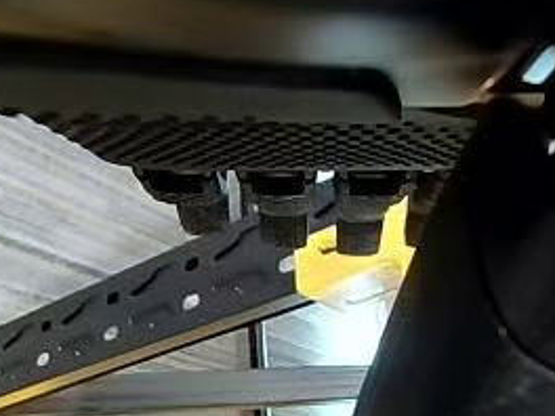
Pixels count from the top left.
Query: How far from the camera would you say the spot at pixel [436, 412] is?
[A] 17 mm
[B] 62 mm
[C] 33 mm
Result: B
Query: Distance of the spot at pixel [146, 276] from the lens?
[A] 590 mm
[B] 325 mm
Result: B
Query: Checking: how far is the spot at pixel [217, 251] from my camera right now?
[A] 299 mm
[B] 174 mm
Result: A
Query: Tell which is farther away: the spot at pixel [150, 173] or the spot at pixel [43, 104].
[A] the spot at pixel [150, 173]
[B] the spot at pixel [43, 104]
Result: A
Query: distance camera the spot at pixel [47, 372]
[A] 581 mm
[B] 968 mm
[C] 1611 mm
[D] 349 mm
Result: D
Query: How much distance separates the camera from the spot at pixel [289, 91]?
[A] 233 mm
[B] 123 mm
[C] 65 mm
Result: C
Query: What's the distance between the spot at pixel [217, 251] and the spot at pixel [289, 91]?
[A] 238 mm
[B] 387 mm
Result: A
